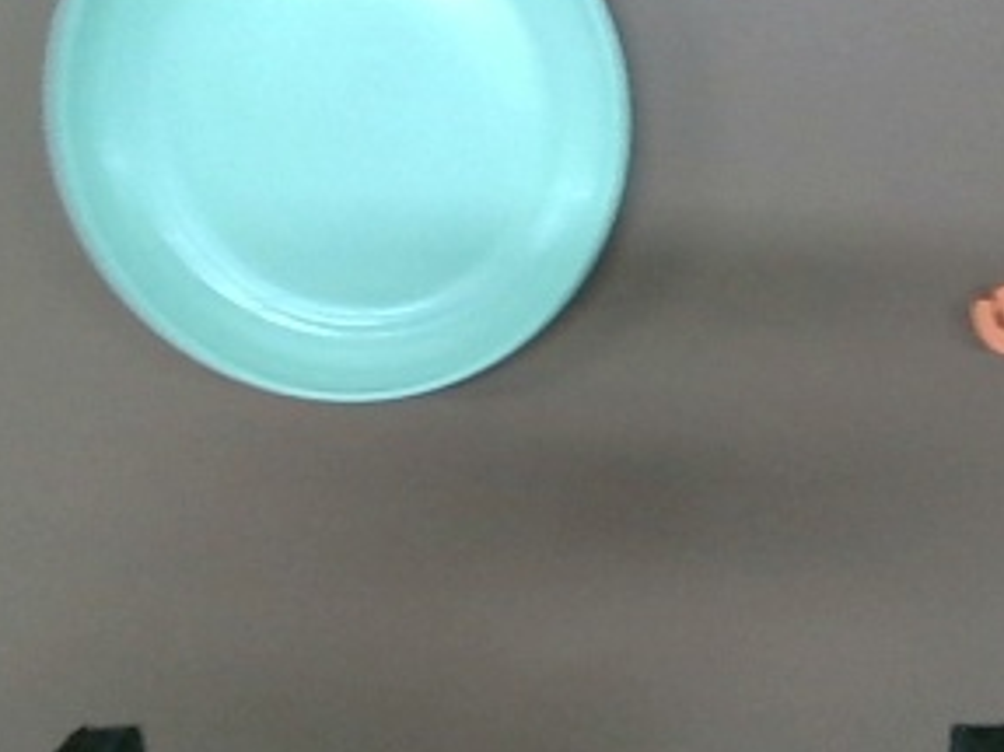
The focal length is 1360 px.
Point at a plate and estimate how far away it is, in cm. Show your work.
Location: (334, 71)
Opposite edges: (47, 111), (627, 111)
Apparent span = 627 - 47 = 580 px
Real span ~ 19.9 cm
Distance = focal length * real span / apparent span = 1360 * 19.9 / 580 = 46.7 cm
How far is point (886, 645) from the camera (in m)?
0.513
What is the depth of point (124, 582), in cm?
51.9
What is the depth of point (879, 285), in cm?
48.9
